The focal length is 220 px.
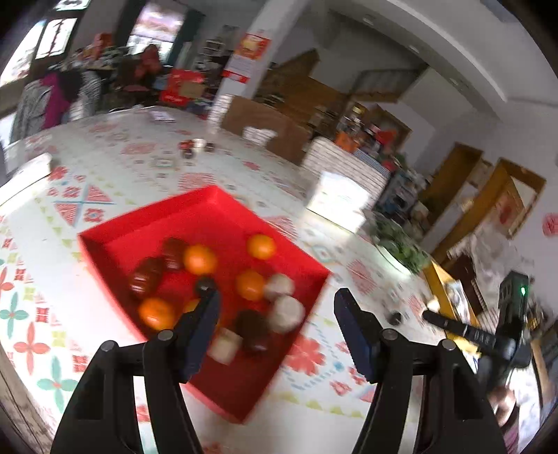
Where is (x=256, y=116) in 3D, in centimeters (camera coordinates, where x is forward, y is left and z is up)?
(86.4, 9.7, 53.5)

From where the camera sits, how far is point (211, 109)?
7.210 feet

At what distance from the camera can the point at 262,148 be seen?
726 millimetres

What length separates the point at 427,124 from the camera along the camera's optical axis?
11.362 ft

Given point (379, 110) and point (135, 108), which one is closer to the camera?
point (135, 108)

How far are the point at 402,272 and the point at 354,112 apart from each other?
2.762 meters

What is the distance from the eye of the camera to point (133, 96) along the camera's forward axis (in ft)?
6.763

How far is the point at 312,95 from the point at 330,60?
4.412 feet

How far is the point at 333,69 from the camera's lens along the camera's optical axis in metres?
3.541

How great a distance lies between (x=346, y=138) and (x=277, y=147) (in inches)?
74.70

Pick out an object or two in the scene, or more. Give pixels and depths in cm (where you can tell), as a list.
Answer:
- shallow red square tray [114, 227]: 19.3 cm
- worktop [45, 290]

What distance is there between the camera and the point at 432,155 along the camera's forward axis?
11.224ft

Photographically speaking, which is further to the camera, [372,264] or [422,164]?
[422,164]

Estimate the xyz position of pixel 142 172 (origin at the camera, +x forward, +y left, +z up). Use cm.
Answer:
(32.4, 24.9, 11.5)

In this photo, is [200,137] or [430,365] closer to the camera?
[430,365]

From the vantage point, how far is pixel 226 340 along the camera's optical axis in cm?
16.2

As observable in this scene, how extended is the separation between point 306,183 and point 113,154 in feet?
1.732

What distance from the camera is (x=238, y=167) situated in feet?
1.683
